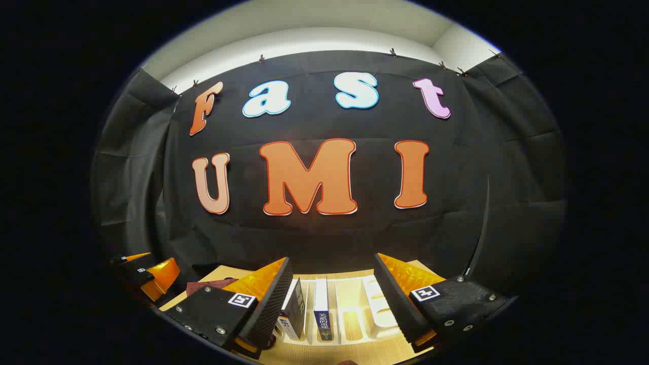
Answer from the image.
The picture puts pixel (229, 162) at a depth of 0.55 meters.
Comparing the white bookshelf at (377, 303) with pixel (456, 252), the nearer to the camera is the white bookshelf at (377, 303).
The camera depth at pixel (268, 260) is 0.65 meters.
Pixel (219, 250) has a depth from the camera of 0.61 meters.
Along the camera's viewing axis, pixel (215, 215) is 0.59 meters out.
